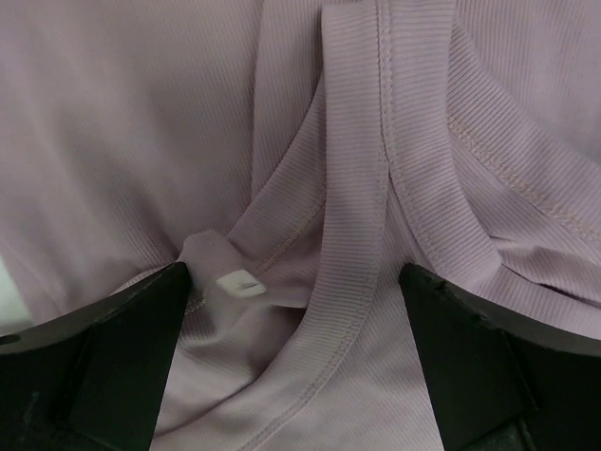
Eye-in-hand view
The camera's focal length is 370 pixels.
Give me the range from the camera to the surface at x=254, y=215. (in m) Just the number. 0.151
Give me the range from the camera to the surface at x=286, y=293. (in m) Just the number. 0.146
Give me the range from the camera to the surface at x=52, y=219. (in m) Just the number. 0.158
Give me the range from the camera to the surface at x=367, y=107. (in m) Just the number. 0.129
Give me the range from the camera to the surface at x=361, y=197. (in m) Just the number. 0.135
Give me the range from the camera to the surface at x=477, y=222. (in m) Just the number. 0.138
